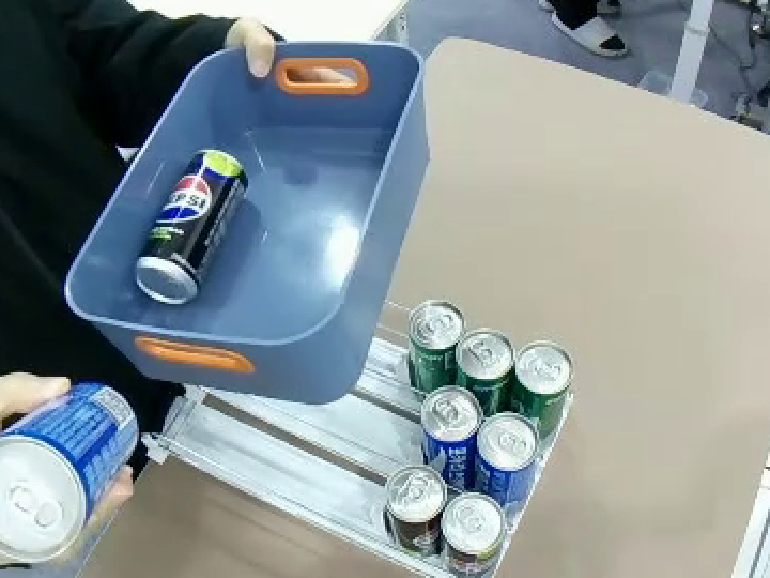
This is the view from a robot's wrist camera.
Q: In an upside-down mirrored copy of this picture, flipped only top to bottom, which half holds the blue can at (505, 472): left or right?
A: right
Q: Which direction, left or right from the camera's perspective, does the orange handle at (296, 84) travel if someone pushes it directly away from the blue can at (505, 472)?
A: left
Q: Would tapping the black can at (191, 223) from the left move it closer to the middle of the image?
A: yes
